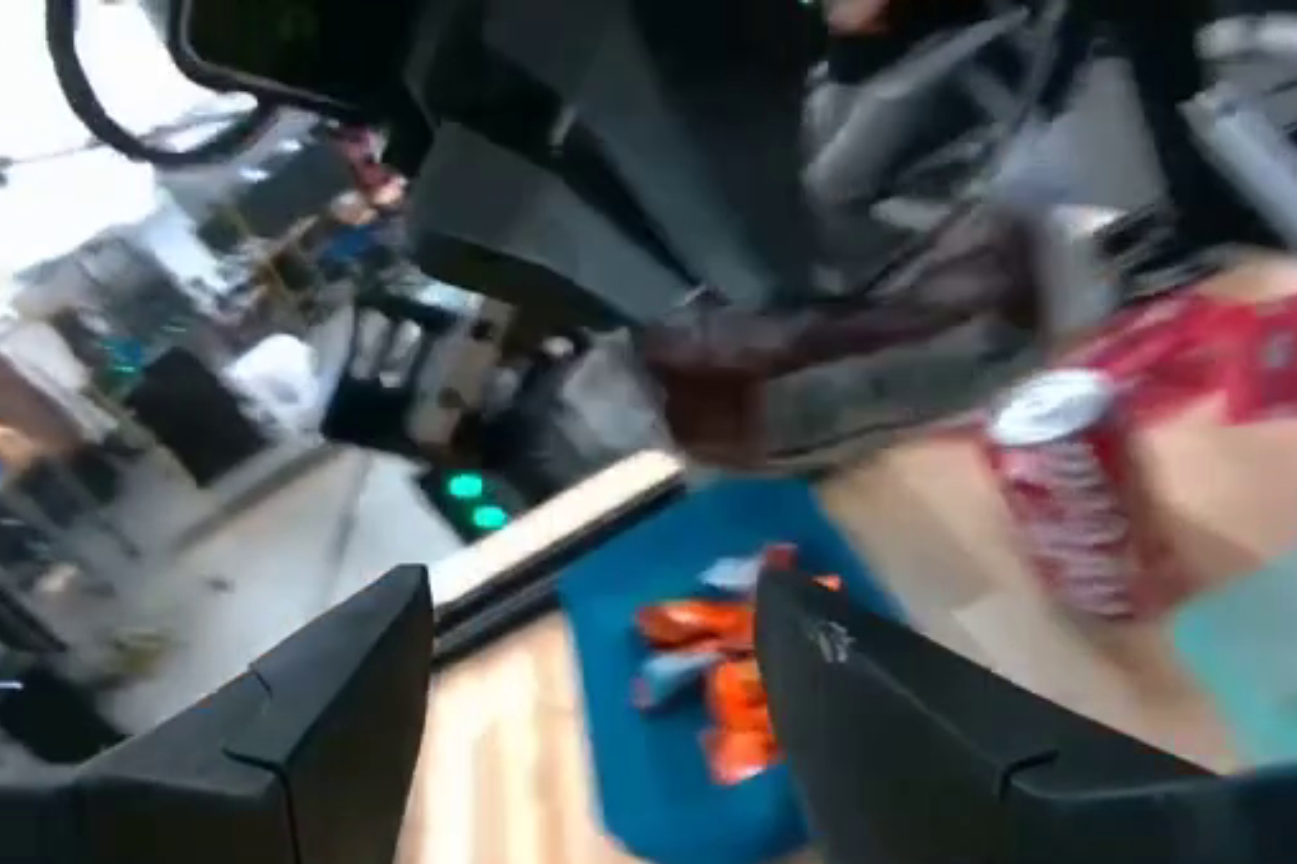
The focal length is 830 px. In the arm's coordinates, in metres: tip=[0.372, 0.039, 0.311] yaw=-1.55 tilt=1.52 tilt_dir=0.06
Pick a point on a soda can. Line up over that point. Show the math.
Soda can: pixel (1074, 482)
Spot straight below the gripper: below the picture
Error right in the picture: about 0.143 m
Error up in the picture: about 0.248 m
Picture right, in the arm's axes = (cos(yaw), sin(yaw)) = (cos(-1.55), sin(-1.55)) = (0.021, -1.000)
Picture up, in the arm's axes = (-sin(yaw), cos(yaw)) = (1.000, 0.021)
Move = error right * picture right + error up * picture up = 0.143 * (0.021, -1.000) + 0.248 * (1.000, 0.021) = (0.251, -0.138) m
New position = tip + move = (0.372, 0.039) + (0.251, -0.138) = (0.623, -0.099) m
Length of the move = sqrt(0.251^2 + (-0.138)^2) = 0.286 m
Lined up to begin with (within 0.02 m)? 0.286 >= 0.02, so no
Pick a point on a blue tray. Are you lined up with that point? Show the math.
Blue tray: pixel (707, 829)
Spot straight below the gripper: below the picture
Error right in the picture: about -0.086 m
Error up in the picture: about 0.210 m
Picture right, in the arm's axes = (cos(yaw), sin(yaw)) = (cos(-1.55), sin(-1.55)) = (0.021, -1.000)
Picture up, in the arm's axes = (-sin(yaw), cos(yaw)) = (1.000, 0.021)
Move = error right * picture right + error up * picture up = -0.086 * (0.021, -1.000) + 0.210 * (1.000, 0.021) = (0.208, 0.090) m
New position = tip + move = (0.372, 0.039) + (0.208, 0.090) = (0.580, 0.129) m
Length of the move = sqrt(0.208^2 + 0.090^2) = 0.227 m
Lined up (within 0.02 m)? 0.227 >= 0.02, so no
